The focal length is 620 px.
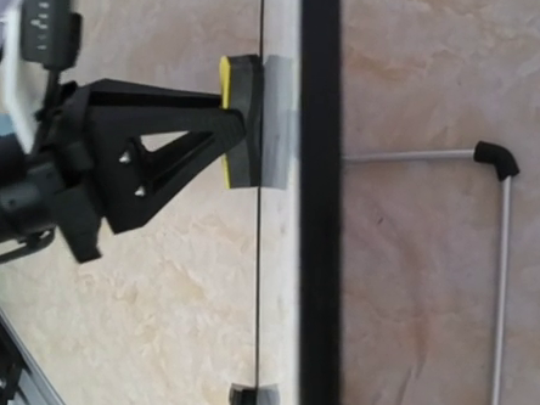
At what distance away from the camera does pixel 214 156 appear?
1.098 ft

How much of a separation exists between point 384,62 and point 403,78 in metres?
0.017

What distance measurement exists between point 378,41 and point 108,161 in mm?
172

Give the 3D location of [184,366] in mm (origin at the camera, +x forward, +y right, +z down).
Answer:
(440, -63, 119)

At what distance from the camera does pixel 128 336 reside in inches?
19.13

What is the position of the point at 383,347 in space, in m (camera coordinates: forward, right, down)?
(0.337, 0.063, 0.081)

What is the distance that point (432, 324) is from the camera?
31.9 centimetres

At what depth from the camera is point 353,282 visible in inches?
13.96

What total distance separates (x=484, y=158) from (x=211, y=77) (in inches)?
8.73

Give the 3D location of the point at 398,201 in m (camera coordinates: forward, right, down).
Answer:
(0.341, 0.071, -0.001)

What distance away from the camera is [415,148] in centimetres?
33.7

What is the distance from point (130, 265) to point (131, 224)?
172mm

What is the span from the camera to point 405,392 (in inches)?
12.81

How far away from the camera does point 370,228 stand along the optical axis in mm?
351

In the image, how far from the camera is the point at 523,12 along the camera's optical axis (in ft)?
0.989

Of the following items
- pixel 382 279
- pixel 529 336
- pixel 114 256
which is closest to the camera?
pixel 529 336

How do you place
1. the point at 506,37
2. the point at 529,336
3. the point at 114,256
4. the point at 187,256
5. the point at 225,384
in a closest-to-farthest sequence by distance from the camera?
the point at 529,336 < the point at 506,37 < the point at 225,384 < the point at 187,256 < the point at 114,256

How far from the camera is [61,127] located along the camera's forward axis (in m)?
0.302

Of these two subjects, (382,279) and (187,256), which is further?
(187,256)

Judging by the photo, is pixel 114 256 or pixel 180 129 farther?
pixel 114 256

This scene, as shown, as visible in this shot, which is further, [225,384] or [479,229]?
[225,384]

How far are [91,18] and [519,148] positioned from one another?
0.430 m

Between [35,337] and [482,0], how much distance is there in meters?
0.498
